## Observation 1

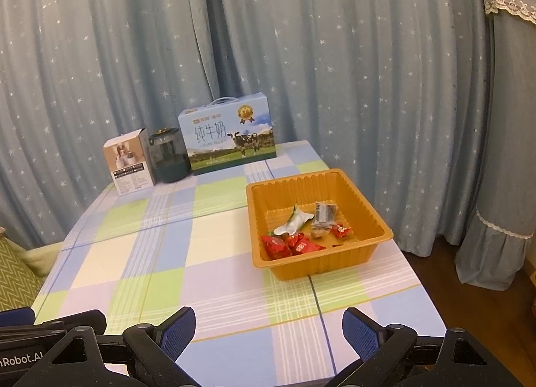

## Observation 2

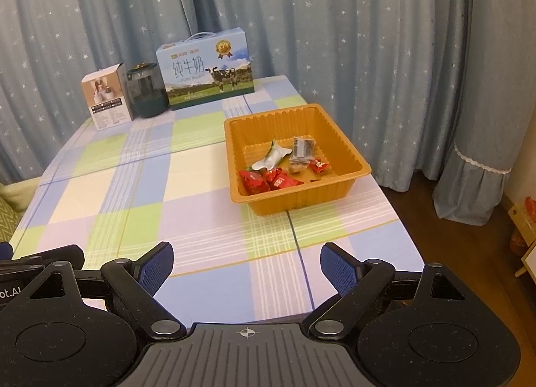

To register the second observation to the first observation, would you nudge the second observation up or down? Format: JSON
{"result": "down"}
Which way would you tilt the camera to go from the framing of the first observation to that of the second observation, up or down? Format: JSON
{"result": "down"}
